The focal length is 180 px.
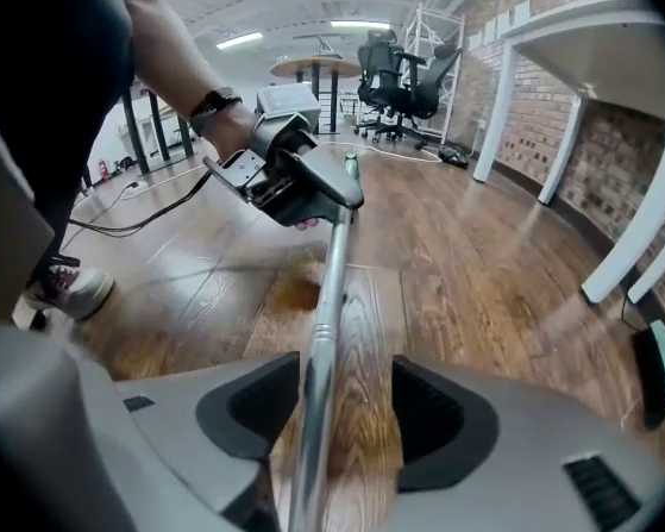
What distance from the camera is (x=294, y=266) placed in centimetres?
24.1

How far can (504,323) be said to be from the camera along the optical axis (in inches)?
6.28

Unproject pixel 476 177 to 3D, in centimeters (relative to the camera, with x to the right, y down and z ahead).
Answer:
(66.1, -41.4, 62.5)

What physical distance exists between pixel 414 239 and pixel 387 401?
24.4cm

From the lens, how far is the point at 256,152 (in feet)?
0.536

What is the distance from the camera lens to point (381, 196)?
1.347ft

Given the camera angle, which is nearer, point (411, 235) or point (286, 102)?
point (286, 102)

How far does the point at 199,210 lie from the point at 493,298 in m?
0.618

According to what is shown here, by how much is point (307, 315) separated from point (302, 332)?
0.064 feet

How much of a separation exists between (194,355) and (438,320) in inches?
10.30

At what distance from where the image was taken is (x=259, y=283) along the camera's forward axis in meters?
0.219

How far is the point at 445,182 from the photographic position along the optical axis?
54.5 cm

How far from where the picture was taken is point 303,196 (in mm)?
213

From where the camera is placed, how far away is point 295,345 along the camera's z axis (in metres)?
0.162

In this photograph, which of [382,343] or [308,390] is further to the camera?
[382,343]

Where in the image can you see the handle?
(332,282)

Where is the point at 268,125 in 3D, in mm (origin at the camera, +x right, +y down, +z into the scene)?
(-68, -141, 150)

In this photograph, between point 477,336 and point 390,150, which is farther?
point 390,150
